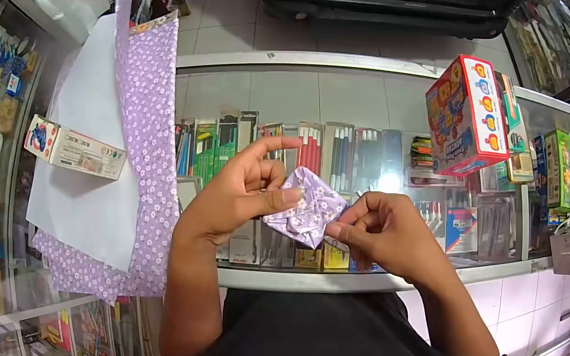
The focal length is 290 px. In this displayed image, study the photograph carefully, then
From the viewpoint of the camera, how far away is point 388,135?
61.2cm

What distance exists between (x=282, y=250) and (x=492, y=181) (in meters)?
0.527

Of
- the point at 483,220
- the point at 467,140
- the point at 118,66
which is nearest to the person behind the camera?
the point at 467,140

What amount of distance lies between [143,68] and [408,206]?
48.8 centimetres

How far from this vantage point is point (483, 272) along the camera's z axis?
0.356 m

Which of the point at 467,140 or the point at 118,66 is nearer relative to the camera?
the point at 467,140

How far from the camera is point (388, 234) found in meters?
0.263

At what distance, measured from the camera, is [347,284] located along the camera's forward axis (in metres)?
0.375

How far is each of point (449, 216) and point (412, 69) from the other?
34.2 centimetres

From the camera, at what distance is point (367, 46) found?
5.082 feet

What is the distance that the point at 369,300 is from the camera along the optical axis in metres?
0.360

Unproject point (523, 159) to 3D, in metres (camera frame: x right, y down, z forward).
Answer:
(0.434, -0.036, 0.383)

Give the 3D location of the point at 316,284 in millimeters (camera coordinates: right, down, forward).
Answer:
(44, 147, 373)

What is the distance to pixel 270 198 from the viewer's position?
28.2 cm

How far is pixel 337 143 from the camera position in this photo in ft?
2.087

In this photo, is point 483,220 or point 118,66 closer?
point 118,66

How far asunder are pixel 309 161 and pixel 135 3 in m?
1.092

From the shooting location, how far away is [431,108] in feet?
1.310

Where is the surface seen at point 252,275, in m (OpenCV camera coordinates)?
(-0.045, 0.135, 0.374)

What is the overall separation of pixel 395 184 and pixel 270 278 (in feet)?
1.174

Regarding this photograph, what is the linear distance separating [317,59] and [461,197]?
0.469 meters

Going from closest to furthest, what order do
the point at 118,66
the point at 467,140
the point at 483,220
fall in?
1. the point at 467,140
2. the point at 118,66
3. the point at 483,220
